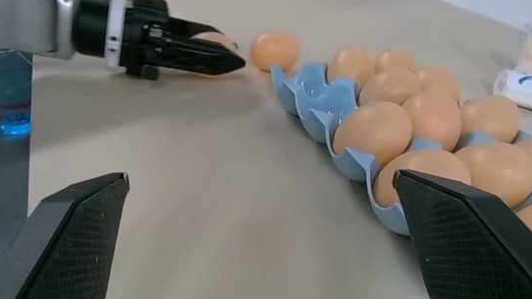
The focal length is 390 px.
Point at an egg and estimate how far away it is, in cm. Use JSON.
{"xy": [378, 129], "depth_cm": 23.2}
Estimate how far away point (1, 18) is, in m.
0.274
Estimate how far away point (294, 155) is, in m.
0.277
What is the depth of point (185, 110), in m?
0.313
